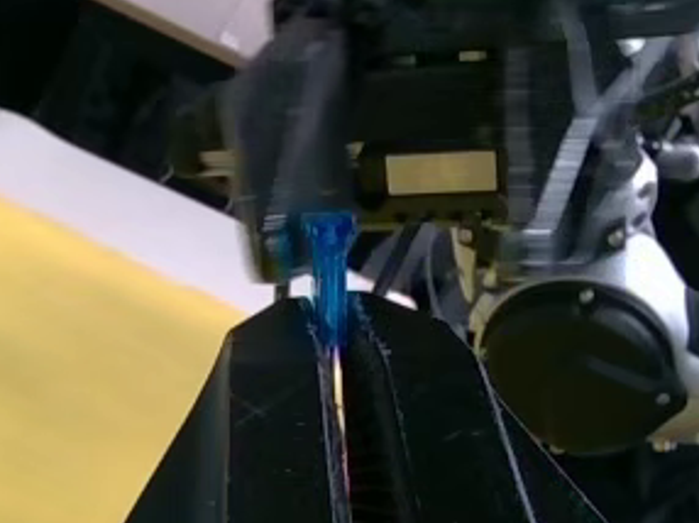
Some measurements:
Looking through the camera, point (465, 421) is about 2.9 in away.
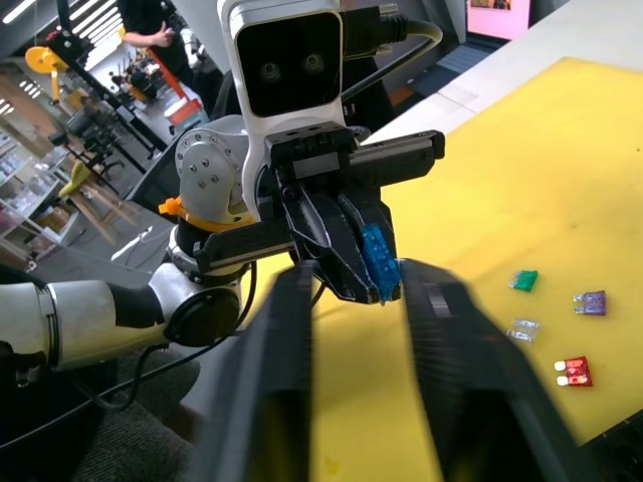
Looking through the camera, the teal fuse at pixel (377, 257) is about 4.1 in away.
